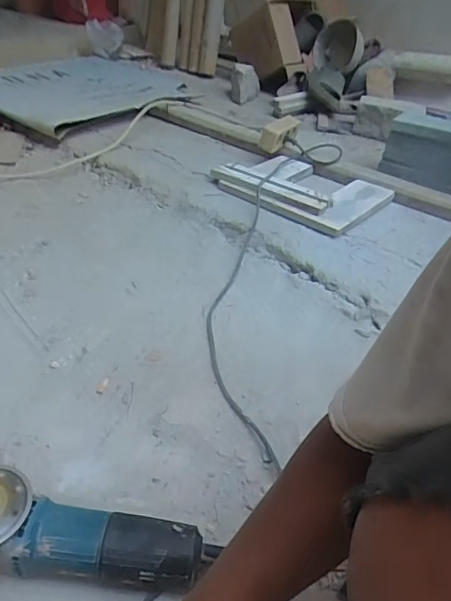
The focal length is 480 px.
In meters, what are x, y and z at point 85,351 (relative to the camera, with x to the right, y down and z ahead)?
(-0.224, 0.081, 0.768)

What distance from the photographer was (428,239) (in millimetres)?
957

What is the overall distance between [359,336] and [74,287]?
513 millimetres

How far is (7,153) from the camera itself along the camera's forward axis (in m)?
1.317

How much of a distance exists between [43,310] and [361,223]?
0.645 meters

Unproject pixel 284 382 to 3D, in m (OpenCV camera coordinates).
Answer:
(0.089, 0.122, 0.722)

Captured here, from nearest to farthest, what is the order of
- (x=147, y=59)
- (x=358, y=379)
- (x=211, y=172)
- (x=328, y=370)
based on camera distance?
1. (x=358, y=379)
2. (x=328, y=370)
3. (x=211, y=172)
4. (x=147, y=59)

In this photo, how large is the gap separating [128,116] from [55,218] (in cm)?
49.5

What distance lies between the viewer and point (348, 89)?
5.094 feet

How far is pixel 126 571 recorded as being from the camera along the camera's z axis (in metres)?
0.471

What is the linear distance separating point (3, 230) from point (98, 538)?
0.740 meters

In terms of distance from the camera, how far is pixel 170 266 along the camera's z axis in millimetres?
922

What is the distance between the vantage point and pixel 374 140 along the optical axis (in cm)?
136.3

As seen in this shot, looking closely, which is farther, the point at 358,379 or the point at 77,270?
the point at 77,270

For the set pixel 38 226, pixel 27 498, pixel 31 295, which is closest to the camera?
pixel 27 498

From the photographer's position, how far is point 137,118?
4.563 ft

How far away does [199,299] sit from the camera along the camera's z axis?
85.9 centimetres

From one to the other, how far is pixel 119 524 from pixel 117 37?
2207mm

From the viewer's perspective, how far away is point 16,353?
0.756 metres

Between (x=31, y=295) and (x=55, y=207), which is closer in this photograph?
(x=31, y=295)

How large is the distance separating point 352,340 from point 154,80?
1.496 metres

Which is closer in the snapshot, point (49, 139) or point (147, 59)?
point (49, 139)

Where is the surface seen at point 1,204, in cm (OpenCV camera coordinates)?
(-51.6, -22.2, 110.8)
